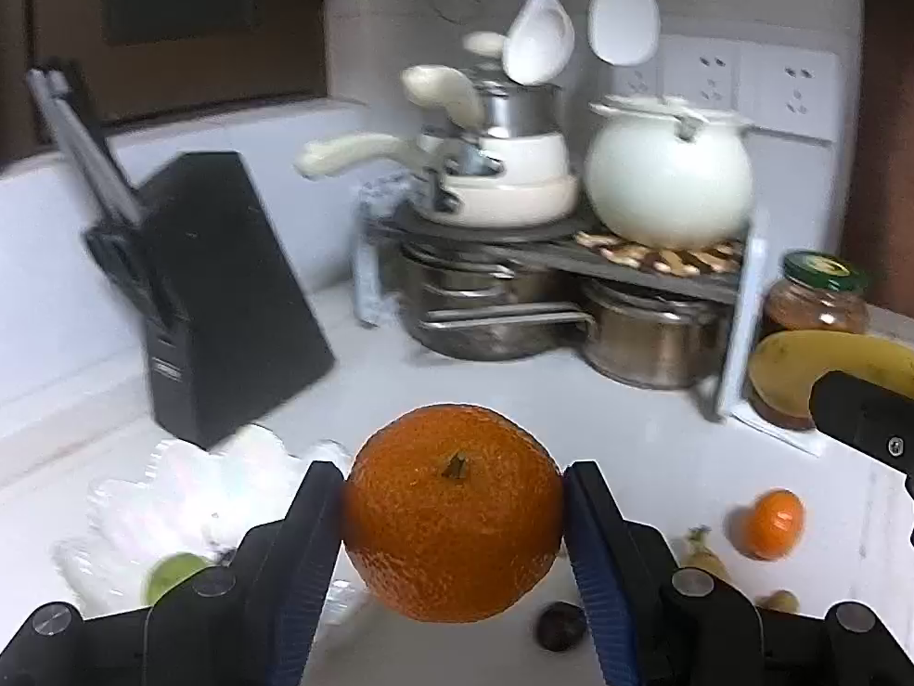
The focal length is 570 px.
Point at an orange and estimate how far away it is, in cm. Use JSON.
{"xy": [450, 493], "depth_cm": 10.1}
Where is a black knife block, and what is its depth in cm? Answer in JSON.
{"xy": [234, 342], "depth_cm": 44.1}
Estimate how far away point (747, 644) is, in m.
0.060
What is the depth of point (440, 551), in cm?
9.8
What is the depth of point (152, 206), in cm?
36.2
